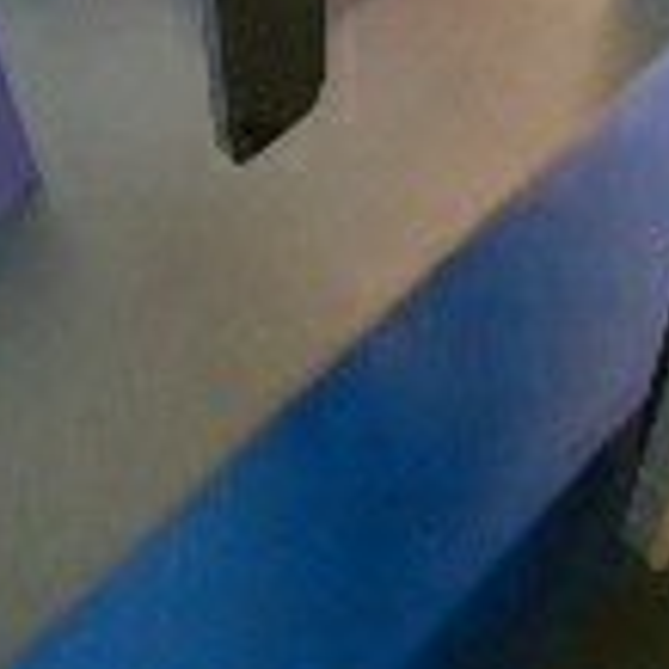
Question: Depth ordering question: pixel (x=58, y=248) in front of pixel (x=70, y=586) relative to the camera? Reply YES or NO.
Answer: NO.

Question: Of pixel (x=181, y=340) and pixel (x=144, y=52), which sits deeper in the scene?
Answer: Pixel (x=144, y=52).

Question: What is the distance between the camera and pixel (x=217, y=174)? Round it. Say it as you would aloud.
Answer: Twenty-three centimetres.

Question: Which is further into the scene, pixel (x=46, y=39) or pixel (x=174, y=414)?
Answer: Pixel (x=46, y=39).

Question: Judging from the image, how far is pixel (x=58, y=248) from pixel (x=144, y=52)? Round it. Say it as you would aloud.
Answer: Five centimetres.

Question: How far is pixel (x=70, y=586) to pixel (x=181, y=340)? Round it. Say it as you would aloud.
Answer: Five centimetres.

